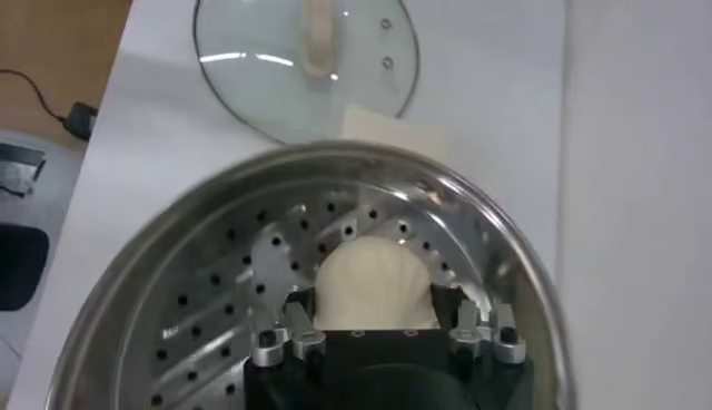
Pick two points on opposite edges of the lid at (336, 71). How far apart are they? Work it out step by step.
Actual size ≈ 26.5 cm
Edges: (204, 71), (417, 71)
Size in pixels = 417 − 204 = 213 px
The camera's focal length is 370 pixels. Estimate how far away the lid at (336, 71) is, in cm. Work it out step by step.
Depth = focal length × actual size / size in pixels = 370 × 26.5 / 213 = 46.0 cm
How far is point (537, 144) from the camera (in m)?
0.501
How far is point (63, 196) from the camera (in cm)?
82.1
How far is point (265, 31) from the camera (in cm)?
45.5
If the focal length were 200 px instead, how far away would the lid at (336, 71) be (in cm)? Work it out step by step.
Depth = focal length × actual size / size in pixels = 200 × 26.5 / 213 = 24.9 cm
